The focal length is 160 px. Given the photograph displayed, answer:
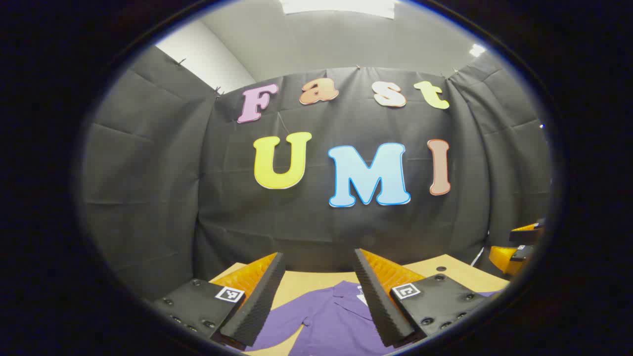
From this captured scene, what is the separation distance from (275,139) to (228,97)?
830 mm

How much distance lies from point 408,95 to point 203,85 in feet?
6.003

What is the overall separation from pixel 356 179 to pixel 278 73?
3226mm

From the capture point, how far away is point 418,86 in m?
0.745

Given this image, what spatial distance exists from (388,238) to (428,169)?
0.459 m

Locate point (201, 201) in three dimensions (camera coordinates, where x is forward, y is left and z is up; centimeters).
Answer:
(95.4, 86.3, -17.3)

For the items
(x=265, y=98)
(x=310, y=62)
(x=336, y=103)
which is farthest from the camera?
(x=310, y=62)

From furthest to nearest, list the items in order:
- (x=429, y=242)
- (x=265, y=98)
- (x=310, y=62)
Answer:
(x=310, y=62) > (x=265, y=98) > (x=429, y=242)

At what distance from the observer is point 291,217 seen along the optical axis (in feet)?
2.640

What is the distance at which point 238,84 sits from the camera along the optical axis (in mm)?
2027

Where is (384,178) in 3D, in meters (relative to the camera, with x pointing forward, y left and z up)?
(0.719, -0.332, 0.016)

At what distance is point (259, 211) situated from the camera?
850 millimetres

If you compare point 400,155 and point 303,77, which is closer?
point 400,155

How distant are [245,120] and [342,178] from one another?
862 mm

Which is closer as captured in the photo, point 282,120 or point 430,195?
point 430,195

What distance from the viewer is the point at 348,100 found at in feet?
2.826

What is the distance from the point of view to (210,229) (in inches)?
35.40

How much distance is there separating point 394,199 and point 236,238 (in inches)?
37.59

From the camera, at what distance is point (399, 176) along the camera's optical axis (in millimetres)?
701

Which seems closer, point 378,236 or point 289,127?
point 378,236

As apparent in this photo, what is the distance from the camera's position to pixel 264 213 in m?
0.842

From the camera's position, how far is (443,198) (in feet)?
2.153

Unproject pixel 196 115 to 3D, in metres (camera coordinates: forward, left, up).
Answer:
(0.967, 1.035, 0.643)
